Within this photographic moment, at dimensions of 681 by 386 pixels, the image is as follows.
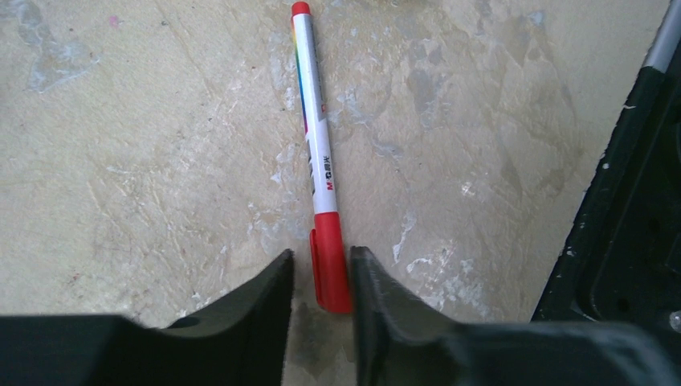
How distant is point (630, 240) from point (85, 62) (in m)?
0.260

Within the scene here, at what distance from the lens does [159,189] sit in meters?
0.151

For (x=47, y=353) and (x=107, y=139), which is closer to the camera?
(x=47, y=353)

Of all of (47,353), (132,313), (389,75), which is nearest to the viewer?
(47,353)

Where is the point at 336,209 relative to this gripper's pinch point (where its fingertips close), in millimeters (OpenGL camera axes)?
(4, 18, -3)

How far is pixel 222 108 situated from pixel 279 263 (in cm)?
8.4

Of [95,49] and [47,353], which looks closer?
[47,353]

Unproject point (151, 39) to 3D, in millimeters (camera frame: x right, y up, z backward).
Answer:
(-92, 74, -161)

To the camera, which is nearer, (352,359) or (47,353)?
(47,353)

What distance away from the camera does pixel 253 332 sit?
0.224ft

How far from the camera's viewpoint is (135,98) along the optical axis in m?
0.156

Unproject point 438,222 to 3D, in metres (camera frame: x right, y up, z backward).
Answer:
(0.043, -0.012, -0.159)

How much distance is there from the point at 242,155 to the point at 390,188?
2.72 inches

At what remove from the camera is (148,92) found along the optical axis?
15.7 cm

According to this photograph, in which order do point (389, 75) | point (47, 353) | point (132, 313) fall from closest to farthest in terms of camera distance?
point (47, 353), point (132, 313), point (389, 75)

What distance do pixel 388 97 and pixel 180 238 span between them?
0.114 metres

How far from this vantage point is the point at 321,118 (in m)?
0.155

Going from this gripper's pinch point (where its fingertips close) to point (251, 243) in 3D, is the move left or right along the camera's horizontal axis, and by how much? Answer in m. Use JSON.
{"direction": "left", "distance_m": 0.033}

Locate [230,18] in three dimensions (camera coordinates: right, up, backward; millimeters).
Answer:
(-56, 85, -165)

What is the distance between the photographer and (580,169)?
168mm

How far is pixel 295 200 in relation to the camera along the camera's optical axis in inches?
6.12

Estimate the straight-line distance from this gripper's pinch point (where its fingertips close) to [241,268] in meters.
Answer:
0.038

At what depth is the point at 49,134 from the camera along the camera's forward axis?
151 millimetres

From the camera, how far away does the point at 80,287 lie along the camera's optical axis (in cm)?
14.3

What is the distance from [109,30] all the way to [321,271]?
5.87 inches

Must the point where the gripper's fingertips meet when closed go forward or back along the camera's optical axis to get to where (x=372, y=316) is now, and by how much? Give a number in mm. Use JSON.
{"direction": "back", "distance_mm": 71}

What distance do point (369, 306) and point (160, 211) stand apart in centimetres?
11.0
